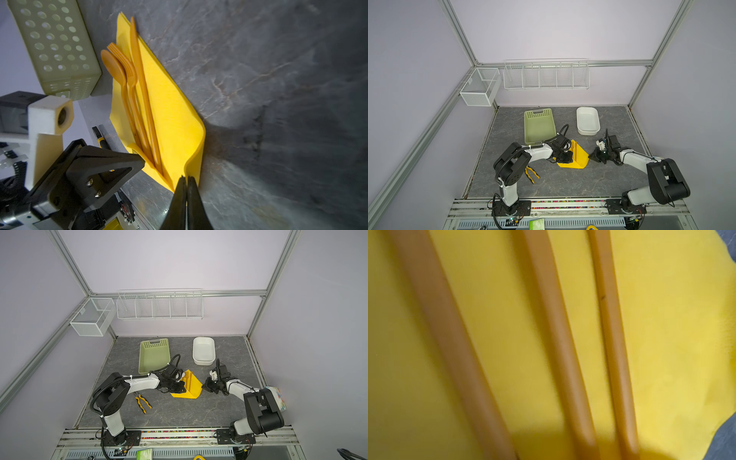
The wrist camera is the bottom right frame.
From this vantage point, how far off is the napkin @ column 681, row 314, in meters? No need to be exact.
Its depth is about 0.11 m.
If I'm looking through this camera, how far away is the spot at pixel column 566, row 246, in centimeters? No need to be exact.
The depth is 8 cm.
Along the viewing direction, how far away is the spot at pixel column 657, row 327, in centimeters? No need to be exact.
Depth: 10 cm.
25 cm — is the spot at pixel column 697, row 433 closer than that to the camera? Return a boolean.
true
